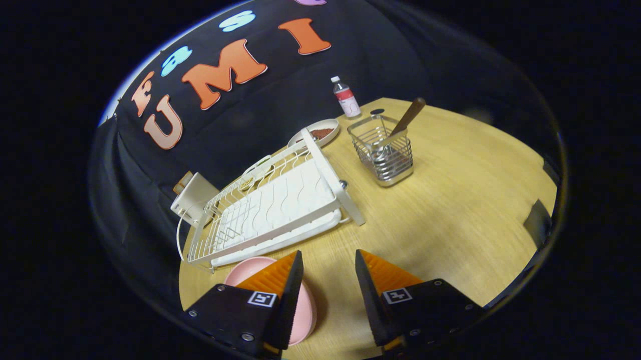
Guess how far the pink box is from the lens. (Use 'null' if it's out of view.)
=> null
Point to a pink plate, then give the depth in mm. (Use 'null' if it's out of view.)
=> x=250, y=268, 229 millimeters
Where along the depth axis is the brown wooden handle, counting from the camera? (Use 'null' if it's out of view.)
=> 151 millimeters
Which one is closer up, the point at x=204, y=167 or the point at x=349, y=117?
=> the point at x=349, y=117
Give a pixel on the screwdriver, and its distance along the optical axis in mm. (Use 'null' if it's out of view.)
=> null
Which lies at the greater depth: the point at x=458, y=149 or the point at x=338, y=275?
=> the point at x=458, y=149
